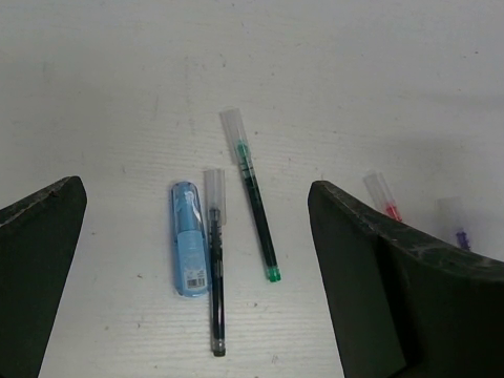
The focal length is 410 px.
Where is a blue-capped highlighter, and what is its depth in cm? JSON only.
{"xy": [190, 244], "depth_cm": 30.8}
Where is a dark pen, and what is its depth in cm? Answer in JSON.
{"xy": [213, 175], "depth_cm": 33.1}
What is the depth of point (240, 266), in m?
0.33
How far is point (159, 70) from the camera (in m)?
0.33
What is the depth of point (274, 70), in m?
0.35
